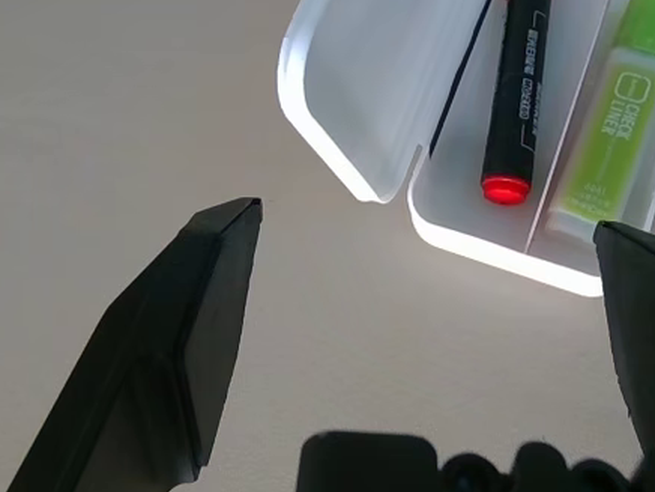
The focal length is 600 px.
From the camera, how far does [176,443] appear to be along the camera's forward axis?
0.282ft

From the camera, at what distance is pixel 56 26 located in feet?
1.038

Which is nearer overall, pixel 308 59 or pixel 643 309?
pixel 643 309

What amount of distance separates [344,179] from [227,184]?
0.272 feet

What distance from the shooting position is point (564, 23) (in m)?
0.228

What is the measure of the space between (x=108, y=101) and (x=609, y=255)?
0.250 metres

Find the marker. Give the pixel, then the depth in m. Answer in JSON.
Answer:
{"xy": [519, 71], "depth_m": 0.217}

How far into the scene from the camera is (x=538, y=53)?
21.8cm

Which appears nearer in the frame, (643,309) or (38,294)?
(643,309)

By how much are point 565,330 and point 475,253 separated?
0.041m

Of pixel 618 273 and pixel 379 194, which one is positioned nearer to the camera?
pixel 618 273

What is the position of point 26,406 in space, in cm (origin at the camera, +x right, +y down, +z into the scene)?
(-11.8, 6.3, 25.1)

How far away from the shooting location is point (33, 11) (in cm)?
32.5

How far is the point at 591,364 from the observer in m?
0.195

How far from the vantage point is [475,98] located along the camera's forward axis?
22.9 cm

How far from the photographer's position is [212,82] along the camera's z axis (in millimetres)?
275

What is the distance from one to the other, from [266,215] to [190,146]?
0.172 ft

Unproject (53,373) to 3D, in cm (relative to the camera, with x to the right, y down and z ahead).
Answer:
(-10.9, 5.1, 25.3)
